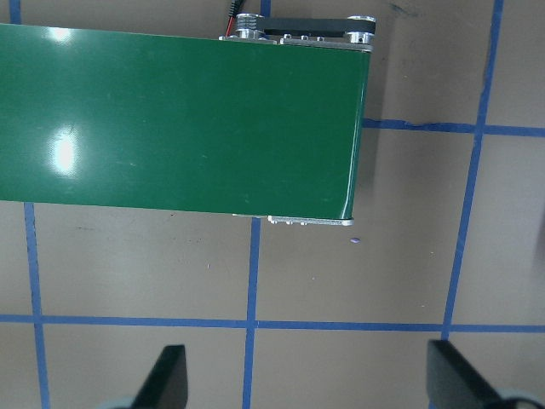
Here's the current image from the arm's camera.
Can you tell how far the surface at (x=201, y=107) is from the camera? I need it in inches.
~13.4 in
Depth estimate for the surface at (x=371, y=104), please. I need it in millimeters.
~416 mm
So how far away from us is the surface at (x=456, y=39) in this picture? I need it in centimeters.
~40.6 cm
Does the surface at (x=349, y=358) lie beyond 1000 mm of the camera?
Nope
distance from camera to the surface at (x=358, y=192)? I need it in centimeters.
~43.7 cm
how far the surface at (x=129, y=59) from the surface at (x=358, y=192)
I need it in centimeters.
~26.3 cm
